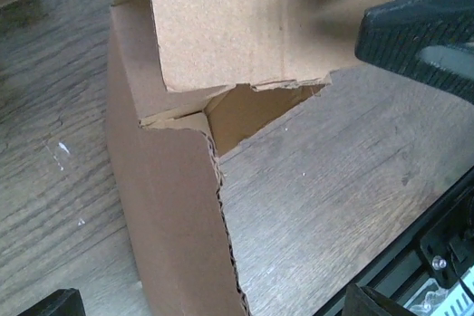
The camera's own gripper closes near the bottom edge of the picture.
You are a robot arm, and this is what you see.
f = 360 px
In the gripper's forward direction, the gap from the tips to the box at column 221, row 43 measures 3.8 cm.
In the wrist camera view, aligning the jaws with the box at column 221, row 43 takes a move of 0.2 cm to the right and 6.4 cm up.
